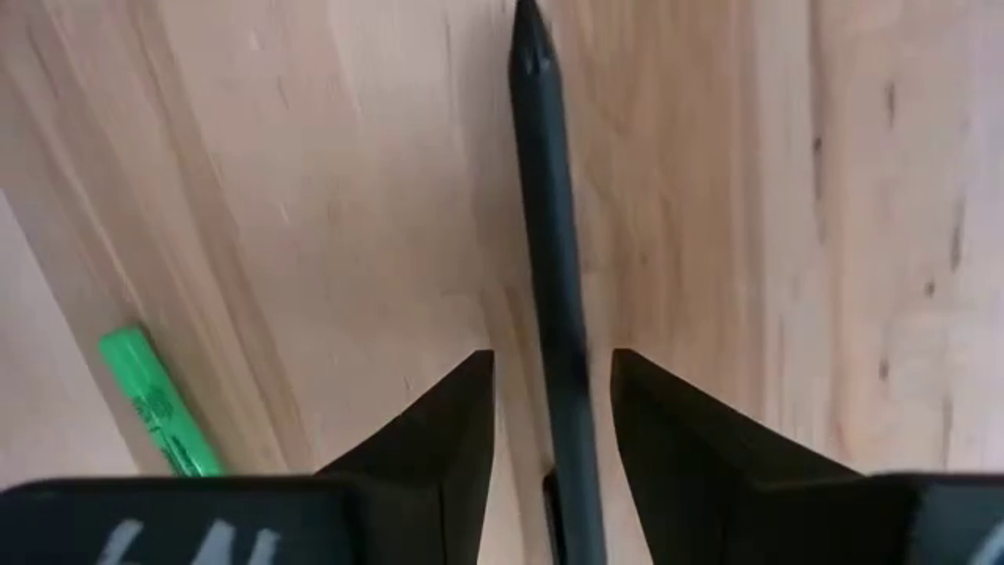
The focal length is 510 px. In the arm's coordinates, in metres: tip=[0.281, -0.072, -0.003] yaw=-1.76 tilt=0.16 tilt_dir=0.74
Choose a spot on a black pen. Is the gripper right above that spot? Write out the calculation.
Black pen: pixel (548, 236)
Where the gripper would land: (560, 364)
Offset right in the image ≈ -0.003 m
Offset up in the image ≈ 0.029 m
Image right, in the arm's axes = (cos(yaw), sin(yaw)) = (cos(-1.76), sin(-1.76)) = (-0.188, -0.982)
Image up, in the arm's axes = (-sin(yaw), cos(yaw)) = (0.982, -0.188)
Move = offset right · image right + offset up · image up = -0.003 · (-0.188, -0.982) + 0.029 · (0.982, -0.188) = (0.029, -0.003) m
Goal = tip + move = (0.281, -0.072) + (0.029, -0.003) = (0.310, -0.075) m
Distance to move = √(0.029² + (-0.003)²) = 0.029 m
Lined up (within 0.02 m)? 0.029 ≥ 0.02, so no
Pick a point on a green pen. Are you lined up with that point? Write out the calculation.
Green pen: pixel (159, 399)
Where the gripper would land: (560, 364)
Offset right in the image ≈ -0.098 m
Offset up in the image ≈ -0.014 m
Image right, in the arm's axes = (cos(yaw), sin(yaw)) = (cos(-1.76), sin(-1.76)) = (-0.188, -0.982)
Image up, in the arm's axes = (-sin(yaw), cos(yaw)) = (0.982, -0.188)
Move = offset right · image right + offset up · image up = -0.098 · (-0.188, -0.982) + (-0.014) · (0.982, -0.188) = (0.005, 0.099) m
Goal = tip + move = (0.281, -0.072) + (0.005, 0.099) = (0.286, 0.027) m
Distance to move = √(0.005² + 0.099²) = 0.099 m
Lined up (within 0.02 m)? 0.099 ≥ 0.02, so no
